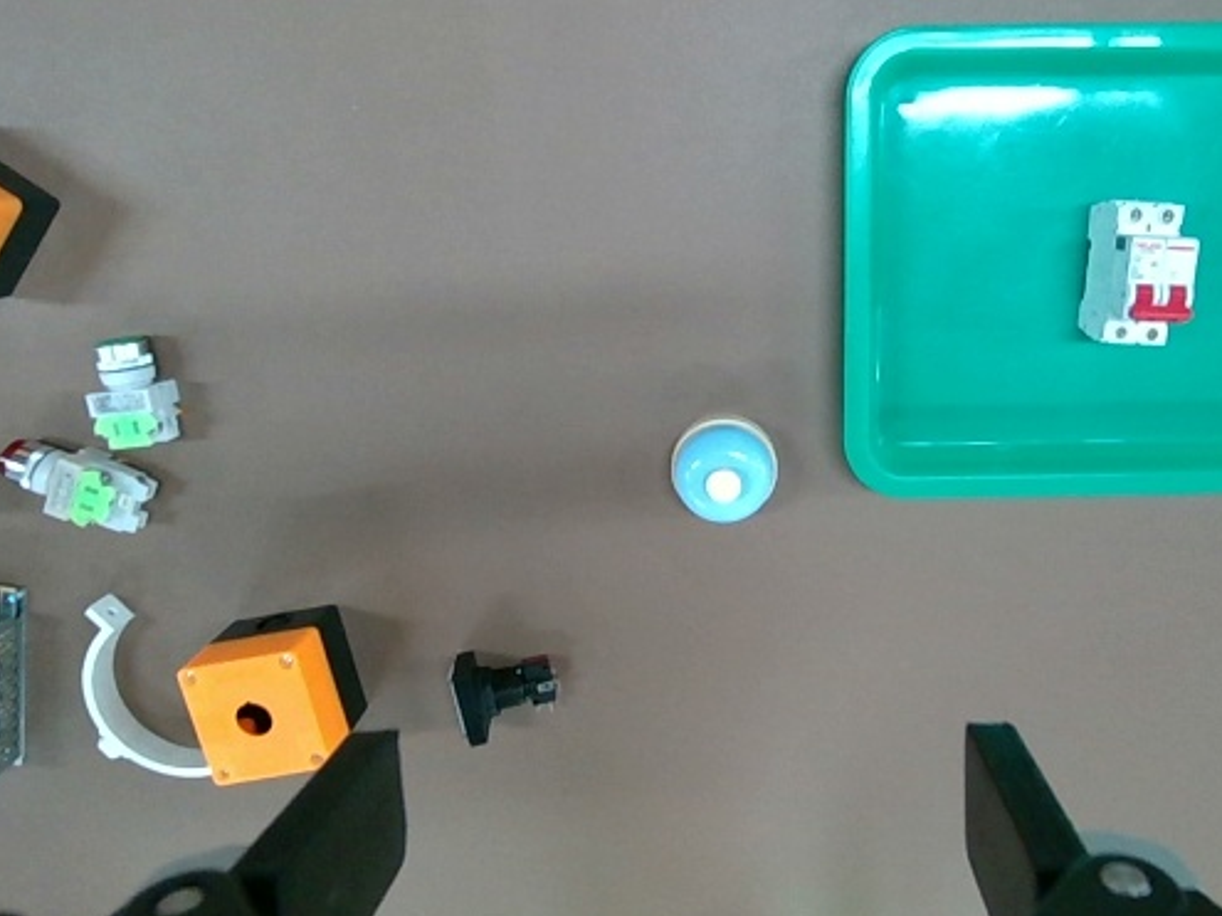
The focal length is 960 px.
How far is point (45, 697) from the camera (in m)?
0.63
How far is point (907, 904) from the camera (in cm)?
66.6
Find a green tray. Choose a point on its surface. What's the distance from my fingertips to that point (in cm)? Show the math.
Where the fingertips would meet: pixel (683, 744), depth ≈ 16.4 cm
Green tray: pixel (988, 393), depth ≈ 57.9 cm
Ahead = object depth − fingertip depth = 57.9 − 16.4 = 41.5 cm
Right of the fingertips ≈ 15.7 cm
Down from the fingertips ≈ -6.1 cm
Distance = √(ahead² + right² + down²) = √(41.5² + 15.7² + (-6.1)²) = 44.8 cm
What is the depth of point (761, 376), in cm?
57.8
